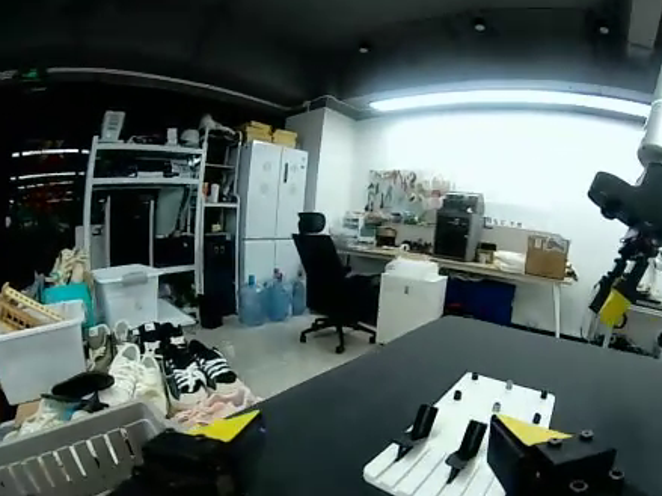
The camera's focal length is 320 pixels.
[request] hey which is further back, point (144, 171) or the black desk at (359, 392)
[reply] Point (144, 171).
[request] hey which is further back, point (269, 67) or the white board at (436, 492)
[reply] Point (269, 67).
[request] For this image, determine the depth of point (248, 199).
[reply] About 332.2 centimeters.
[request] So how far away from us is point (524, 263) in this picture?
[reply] About 231.6 centimeters.
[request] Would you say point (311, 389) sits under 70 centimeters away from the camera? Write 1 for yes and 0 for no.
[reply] 1
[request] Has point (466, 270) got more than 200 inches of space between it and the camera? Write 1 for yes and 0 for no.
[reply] 0
